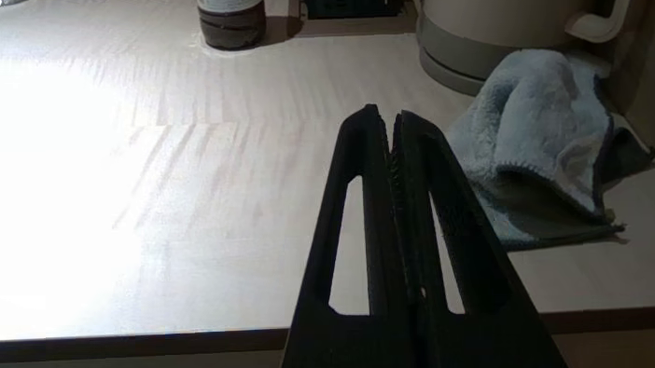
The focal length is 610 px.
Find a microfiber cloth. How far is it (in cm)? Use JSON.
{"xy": [541, 147], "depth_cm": 36.6}
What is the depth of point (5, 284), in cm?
35.6
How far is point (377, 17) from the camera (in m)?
0.646
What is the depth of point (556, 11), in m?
0.465
